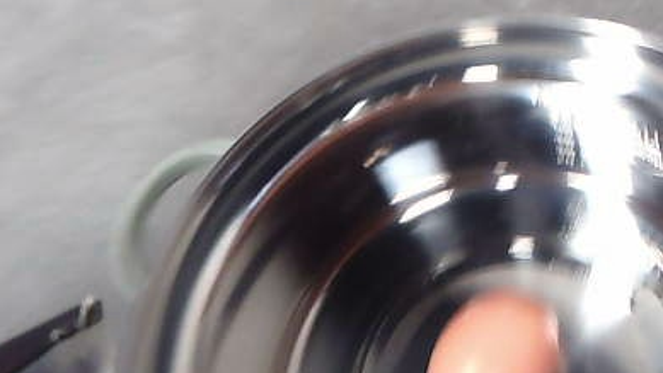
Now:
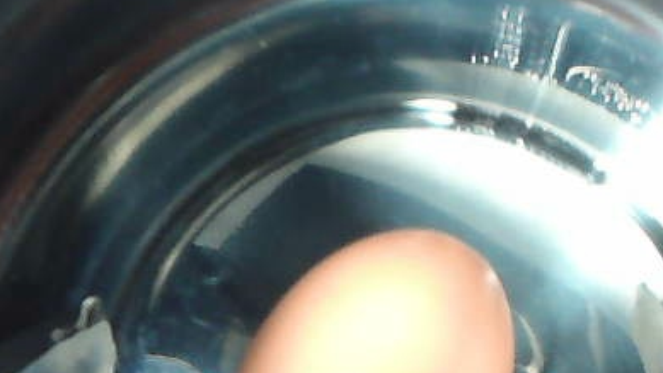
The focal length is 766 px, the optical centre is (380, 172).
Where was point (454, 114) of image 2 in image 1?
[536, 252]
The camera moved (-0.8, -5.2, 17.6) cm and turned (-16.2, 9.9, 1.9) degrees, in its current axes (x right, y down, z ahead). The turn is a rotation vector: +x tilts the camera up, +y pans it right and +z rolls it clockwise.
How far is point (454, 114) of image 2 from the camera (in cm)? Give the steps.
Match in image 1: (536, 252)
Lens distortion: small
Corrected for the turn = (536, 252) rotated by (16.2, -9.9, -1.9) degrees = (401, 31)
Disparity in y = 31 - 114 = -83 px
Pixels from centre = 31 - 172 = -141 px
Depth = (focal length · move down - pixels from centre · move ahead) / disparity = (766 · (-5.2) - (-141) · 17.6) / (-83) = (-3983.2 - (-2481.6)) / (-83) = -1501.6 / (-83) = 18.1 cm
